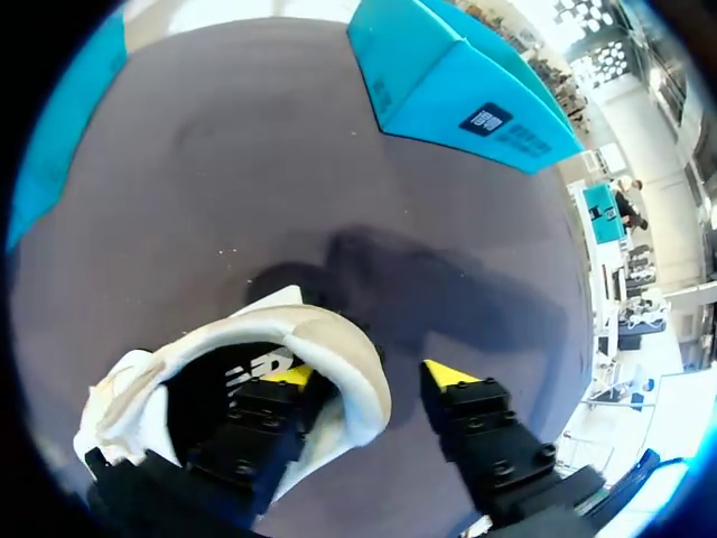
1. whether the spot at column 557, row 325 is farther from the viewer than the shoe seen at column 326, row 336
yes
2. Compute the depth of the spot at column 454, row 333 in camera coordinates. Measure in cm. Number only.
23.1
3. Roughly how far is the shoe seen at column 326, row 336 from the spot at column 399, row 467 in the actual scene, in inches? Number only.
8.3
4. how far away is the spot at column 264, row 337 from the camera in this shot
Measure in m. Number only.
0.080
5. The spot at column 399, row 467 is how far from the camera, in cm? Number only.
18.4
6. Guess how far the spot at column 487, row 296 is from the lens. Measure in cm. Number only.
26.0
